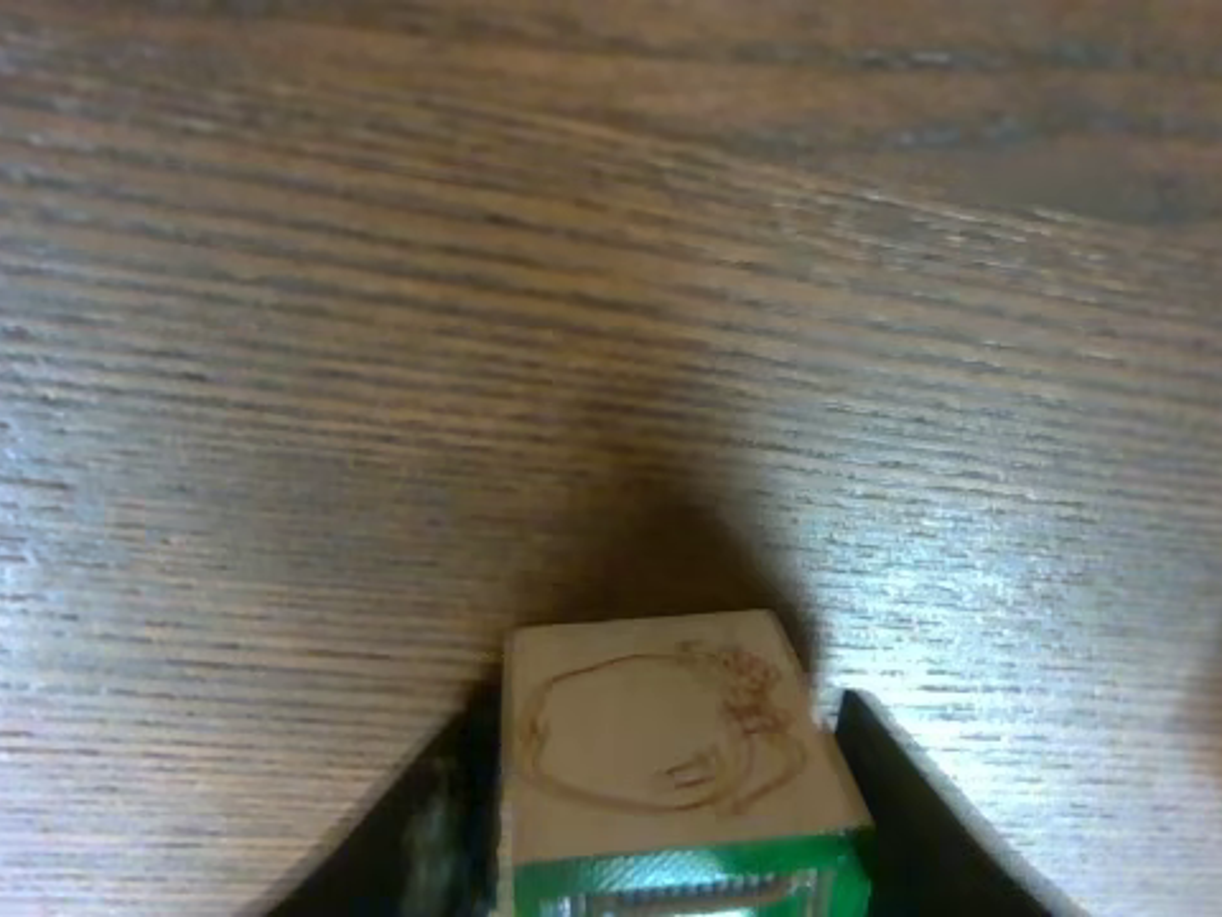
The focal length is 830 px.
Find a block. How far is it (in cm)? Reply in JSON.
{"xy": [681, 801], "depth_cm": 7.3}
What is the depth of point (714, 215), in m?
0.07
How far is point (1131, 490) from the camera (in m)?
0.09
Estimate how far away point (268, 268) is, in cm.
7.2
